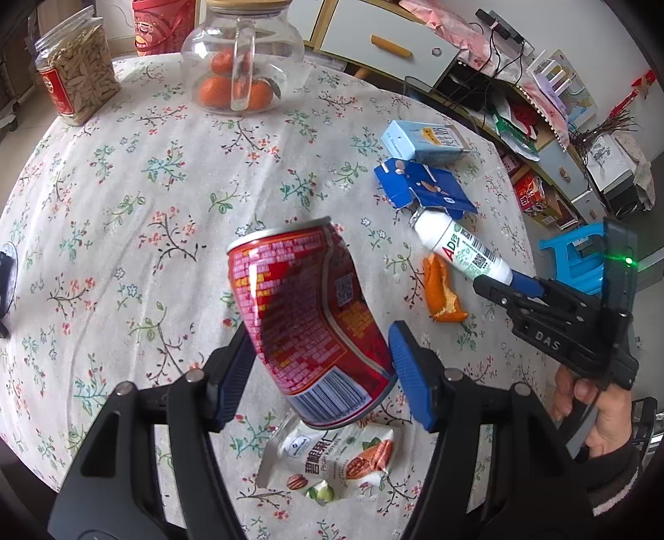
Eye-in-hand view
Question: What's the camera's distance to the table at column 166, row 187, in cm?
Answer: approximately 17.9 centimetres

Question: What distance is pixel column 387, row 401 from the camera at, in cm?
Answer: approximately 17.7 centimetres

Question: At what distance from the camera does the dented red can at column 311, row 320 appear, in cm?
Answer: approximately 9.4 centimetres

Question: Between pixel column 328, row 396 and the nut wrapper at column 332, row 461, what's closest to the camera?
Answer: pixel column 328, row 396

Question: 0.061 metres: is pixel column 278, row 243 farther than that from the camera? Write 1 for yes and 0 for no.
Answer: 1

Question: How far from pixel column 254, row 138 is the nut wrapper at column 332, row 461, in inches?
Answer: approximately 11.1 inches

